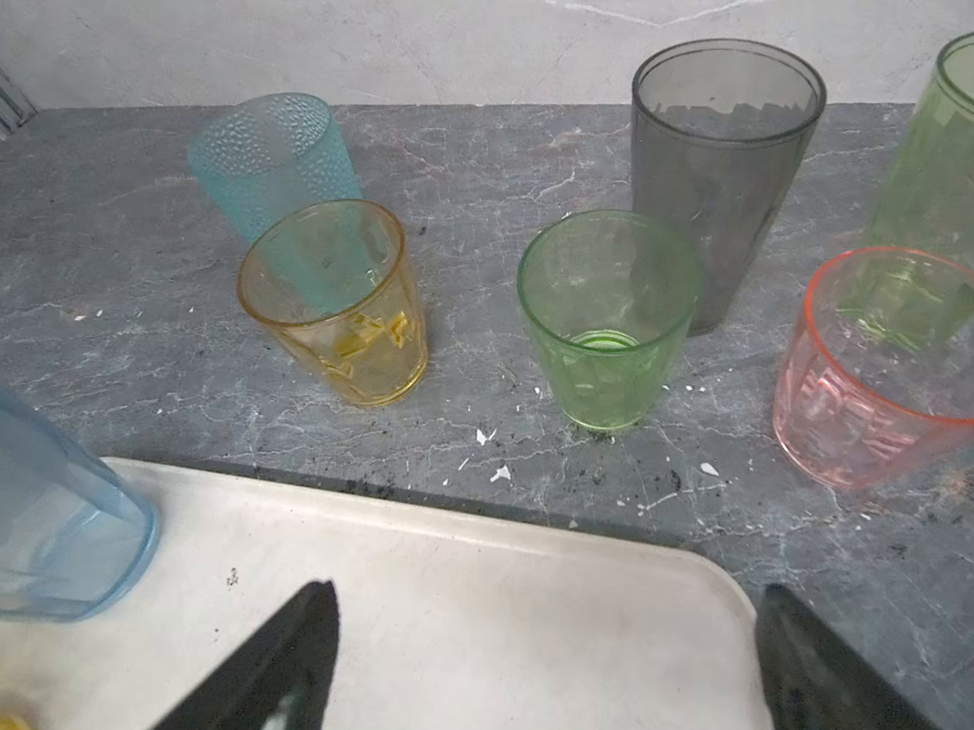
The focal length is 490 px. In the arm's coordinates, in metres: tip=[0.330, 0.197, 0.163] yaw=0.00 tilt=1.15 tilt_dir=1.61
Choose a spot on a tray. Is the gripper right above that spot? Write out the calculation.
Tray: at (529, 641)
Where the gripper would land: (569, 686)
Error right in the image ≈ -0.017 m
Error up in the image ≈ 0.016 m
Image right, in the arm's axes = (cos(yaw), sin(yaw)) = (cos(0.00), sin(0.00)) = (1.000, 0.000)
Image up, in the arm's axes = (-sin(yaw), cos(yaw)) = (0.000, 1.000)
Move = error right × image right + error up × image up = -0.017 × (1.000, 0.000) + 0.016 × (0.000, 1.000) = (-0.017, 0.016) m
Goal = tip + move = (0.330, 0.197) + (-0.017, 0.016) = (0.313, 0.213) m
Length of the move = √((-0.017)² + 0.016²) = 0.023 m
Lined up (within 0.02 m)? 0.023 ≥ 0.02, so no
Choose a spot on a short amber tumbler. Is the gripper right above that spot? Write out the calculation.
Short amber tumbler: at (328, 289)
Where the gripper would land: (569, 686)
Error right in the image ≈ -0.137 m
Error up in the image ≈ 0.185 m
Image right, in the arm's axes = (cos(yaw), sin(yaw)) = (cos(0.00), sin(0.00)) = (1.000, 0.000)
Image up, in the arm's axes = (-sin(yaw), cos(yaw)) = (0.000, 1.000)
Move = error right × image right + error up × image up = -0.137 × (1.000, 0.000) + 0.185 × (0.000, 1.000) = (-0.137, 0.185) m
Goal = tip + move = (0.330, 0.197) + (-0.137, 0.185) = (0.193, 0.382) m
Length of the move = √((-0.137)² + 0.185²) = 0.230 m
Lined up (within 0.02 m)? 0.230 ≥ 0.02, so no
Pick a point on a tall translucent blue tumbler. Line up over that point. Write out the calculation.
Tall translucent blue tumbler: at (9, 528)
Where the gripper would land: (569, 686)
Error right in the image ≈ -0.210 m
Error up in the image ≈ 0.043 m
Image right, in the arm's axes = (cos(yaw), sin(yaw)) = (cos(0.00), sin(0.00)) = (1.000, 0.000)
Image up, in the arm's axes = (-sin(yaw), cos(yaw)) = (0.000, 1.000)
Move = error right × image right + error up × image up = -0.210 × (1.000, 0.000) + 0.043 × (0.000, 1.000) = (-0.210, 0.043) m
Goal = tip + move = (0.330, 0.197) + (-0.210, 0.043) = (0.120, 0.240) m
Length of the move = √((-0.210)² + 0.043²) = 0.214 m
Lined up before moving (within 0.02 m)? 0.214 ≥ 0.02, so no
